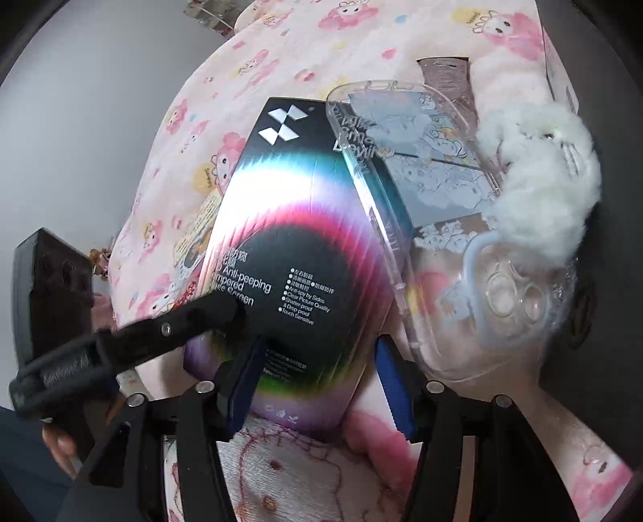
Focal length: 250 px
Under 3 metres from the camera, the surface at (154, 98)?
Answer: Yes
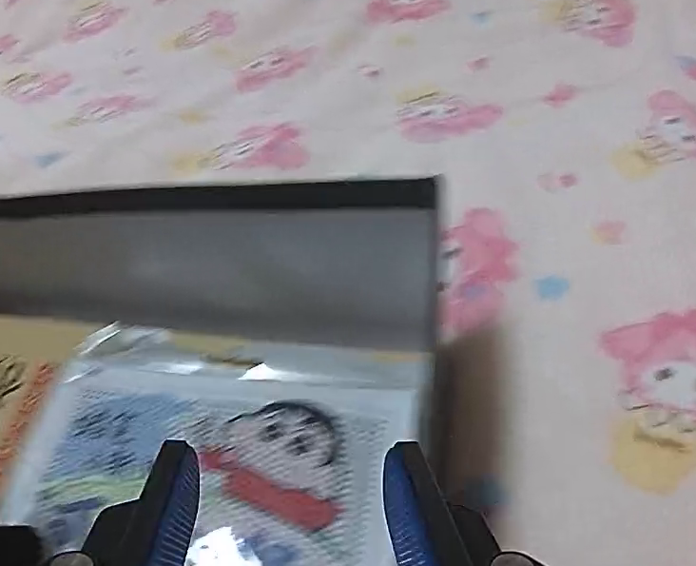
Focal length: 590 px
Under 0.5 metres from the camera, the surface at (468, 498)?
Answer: Yes
